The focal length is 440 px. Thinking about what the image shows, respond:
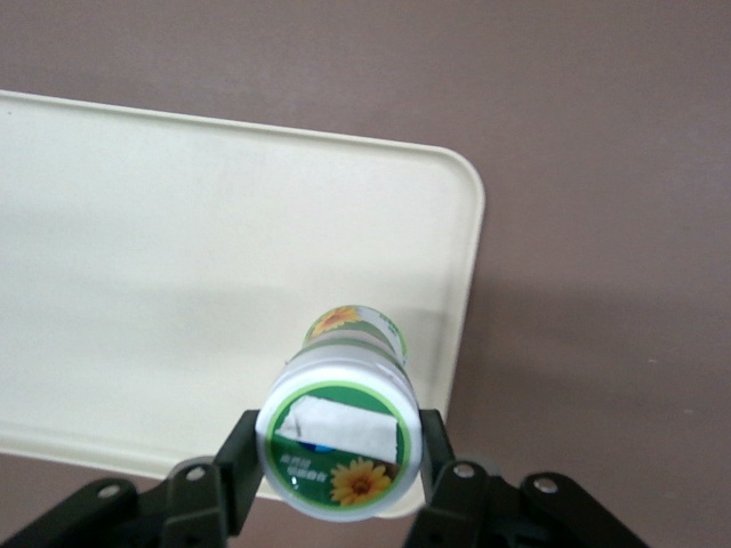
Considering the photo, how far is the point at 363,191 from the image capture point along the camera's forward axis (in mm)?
296

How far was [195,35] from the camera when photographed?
28.8cm

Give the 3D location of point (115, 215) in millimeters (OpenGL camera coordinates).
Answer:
(-182, 43, -312)

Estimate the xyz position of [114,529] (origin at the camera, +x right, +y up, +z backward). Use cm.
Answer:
(-5.5, -5.5, -9.4)

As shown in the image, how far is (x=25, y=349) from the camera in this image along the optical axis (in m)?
0.34

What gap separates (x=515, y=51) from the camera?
0.907ft

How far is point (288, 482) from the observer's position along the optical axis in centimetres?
13.8

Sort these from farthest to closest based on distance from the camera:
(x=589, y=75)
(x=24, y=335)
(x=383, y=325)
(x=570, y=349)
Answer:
(x=24, y=335) > (x=570, y=349) > (x=589, y=75) > (x=383, y=325)

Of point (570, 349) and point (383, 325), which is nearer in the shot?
point (383, 325)

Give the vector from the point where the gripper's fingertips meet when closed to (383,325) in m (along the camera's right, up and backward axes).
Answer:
(0.015, 0.030, -0.049)

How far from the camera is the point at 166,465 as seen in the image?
343mm

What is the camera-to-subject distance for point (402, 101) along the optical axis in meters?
0.29

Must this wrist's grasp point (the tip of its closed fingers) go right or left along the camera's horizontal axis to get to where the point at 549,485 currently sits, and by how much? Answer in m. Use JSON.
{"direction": "right", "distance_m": 0.050}

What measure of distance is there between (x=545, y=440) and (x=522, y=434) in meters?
0.02

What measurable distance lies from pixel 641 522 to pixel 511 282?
21.1 cm

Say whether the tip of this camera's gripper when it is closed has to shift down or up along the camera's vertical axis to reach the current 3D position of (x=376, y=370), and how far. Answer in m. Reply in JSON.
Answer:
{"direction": "up", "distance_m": 0.024}

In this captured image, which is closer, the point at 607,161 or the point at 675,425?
the point at 607,161

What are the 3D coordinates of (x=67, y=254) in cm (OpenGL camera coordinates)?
(-22.2, 1.5, -32.0)

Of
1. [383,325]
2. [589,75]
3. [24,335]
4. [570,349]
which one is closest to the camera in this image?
[383,325]

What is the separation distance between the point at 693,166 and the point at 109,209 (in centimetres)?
39.7

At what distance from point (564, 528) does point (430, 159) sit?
0.783ft

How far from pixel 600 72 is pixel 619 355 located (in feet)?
0.62

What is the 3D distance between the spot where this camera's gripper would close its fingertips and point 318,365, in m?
0.03

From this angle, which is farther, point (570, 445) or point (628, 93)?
point (570, 445)

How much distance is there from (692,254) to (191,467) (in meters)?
0.32

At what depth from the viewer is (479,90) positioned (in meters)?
0.28

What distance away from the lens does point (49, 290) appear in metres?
0.33
